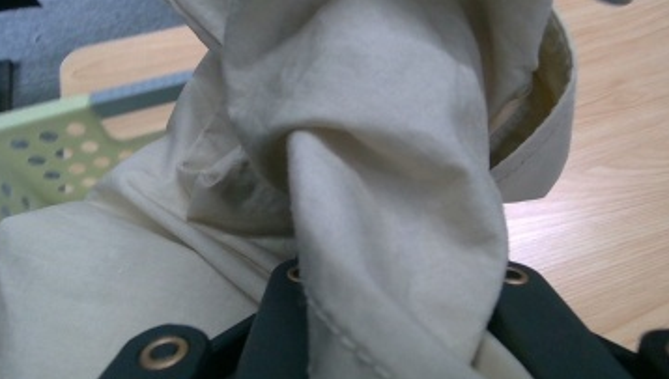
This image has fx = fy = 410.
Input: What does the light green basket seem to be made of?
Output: It seems to be made of plastic.
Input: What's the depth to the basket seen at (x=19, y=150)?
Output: It's 239 mm away.
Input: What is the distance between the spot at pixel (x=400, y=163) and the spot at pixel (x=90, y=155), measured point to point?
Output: About 247 mm, straight-line.
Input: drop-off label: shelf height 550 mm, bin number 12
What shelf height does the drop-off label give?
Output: 550 mm
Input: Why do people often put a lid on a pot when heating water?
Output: A lid keeps heat in, so the water boils sooner.
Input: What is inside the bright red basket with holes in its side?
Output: The basket is light green, not red.
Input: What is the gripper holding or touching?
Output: Beige fabric
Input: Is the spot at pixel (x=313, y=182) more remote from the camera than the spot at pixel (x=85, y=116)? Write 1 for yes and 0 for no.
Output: 0
